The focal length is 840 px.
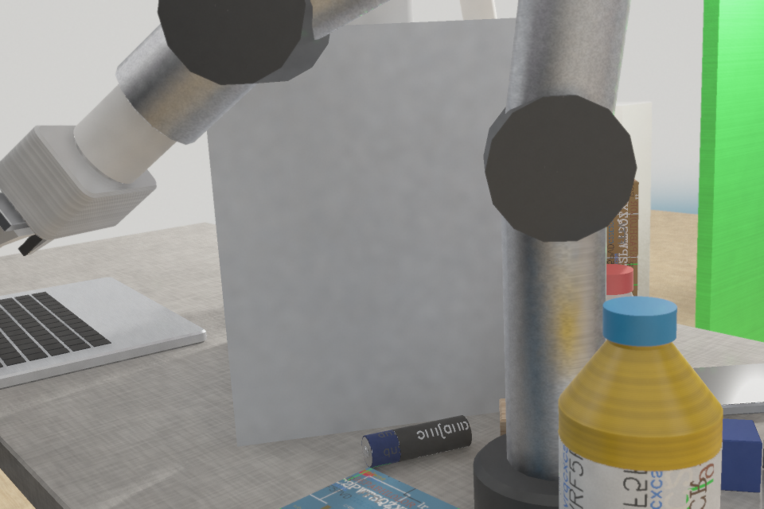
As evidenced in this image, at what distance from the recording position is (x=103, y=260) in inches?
48.52

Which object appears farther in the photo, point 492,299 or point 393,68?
point 492,299

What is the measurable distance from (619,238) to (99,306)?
596mm

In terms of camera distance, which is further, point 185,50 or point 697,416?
point 185,50

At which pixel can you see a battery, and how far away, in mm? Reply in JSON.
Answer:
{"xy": [416, 441], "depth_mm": 540}

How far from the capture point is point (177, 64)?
0.405 metres

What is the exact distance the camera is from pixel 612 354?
0.352m

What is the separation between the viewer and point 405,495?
1.242ft

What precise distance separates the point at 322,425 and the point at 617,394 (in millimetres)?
291

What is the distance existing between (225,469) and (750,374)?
1.295 feet

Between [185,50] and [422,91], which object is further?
[422,91]

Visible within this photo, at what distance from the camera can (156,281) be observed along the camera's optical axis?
1.084 m

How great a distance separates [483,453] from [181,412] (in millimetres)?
274

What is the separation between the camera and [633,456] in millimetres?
335

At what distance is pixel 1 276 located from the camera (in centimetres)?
116.3

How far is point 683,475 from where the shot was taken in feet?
1.101

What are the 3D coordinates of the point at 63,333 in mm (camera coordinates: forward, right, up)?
(828, -314, -78)

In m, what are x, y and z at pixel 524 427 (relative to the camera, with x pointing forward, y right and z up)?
(0.440, 0.075, -0.091)
